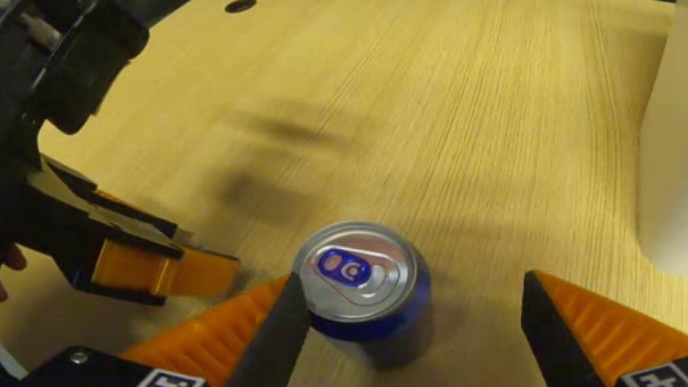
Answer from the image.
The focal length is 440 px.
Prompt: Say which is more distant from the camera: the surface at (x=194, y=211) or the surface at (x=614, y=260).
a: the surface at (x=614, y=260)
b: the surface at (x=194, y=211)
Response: b: the surface at (x=194, y=211)

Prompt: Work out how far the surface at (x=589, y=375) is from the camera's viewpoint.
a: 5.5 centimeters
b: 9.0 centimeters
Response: b: 9.0 centimeters

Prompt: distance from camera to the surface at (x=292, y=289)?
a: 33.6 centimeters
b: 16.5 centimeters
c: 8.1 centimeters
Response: b: 16.5 centimeters

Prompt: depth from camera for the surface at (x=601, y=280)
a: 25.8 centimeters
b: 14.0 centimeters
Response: a: 25.8 centimeters

